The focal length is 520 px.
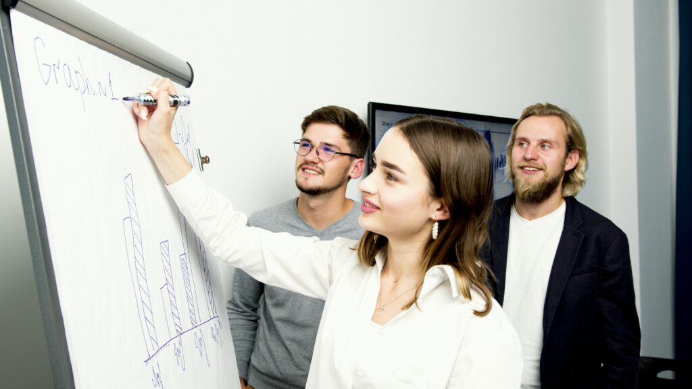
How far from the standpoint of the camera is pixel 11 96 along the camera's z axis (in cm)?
64

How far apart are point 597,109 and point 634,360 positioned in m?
1.99

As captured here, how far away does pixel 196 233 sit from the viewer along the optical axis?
110cm

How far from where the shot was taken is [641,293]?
3.20m

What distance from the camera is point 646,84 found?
10.6ft

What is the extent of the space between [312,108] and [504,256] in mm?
926

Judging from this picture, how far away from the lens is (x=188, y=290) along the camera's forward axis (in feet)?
3.51

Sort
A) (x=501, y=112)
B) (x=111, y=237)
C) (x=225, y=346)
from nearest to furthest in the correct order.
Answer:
(x=111, y=237), (x=225, y=346), (x=501, y=112)

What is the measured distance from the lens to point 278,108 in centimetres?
199

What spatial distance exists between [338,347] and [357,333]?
2.0 inches

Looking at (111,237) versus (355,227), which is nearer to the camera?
(111,237)

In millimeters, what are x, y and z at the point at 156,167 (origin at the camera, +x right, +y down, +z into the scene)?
(-365, -53, 1009)

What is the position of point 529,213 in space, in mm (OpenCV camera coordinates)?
(689, 70, 1967)

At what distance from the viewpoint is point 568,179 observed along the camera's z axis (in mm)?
2094

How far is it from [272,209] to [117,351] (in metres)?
1.08

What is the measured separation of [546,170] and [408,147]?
1.06 meters

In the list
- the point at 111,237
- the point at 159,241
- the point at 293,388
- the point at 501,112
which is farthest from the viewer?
the point at 501,112

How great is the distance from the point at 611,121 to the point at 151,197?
3.16 metres

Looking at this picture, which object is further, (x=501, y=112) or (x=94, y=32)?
(x=501, y=112)

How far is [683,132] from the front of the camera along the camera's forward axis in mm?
3074

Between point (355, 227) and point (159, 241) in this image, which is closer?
point (159, 241)

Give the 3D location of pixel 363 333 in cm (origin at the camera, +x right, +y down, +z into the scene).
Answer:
(4, 30, 115)

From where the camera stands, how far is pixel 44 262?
0.66 m
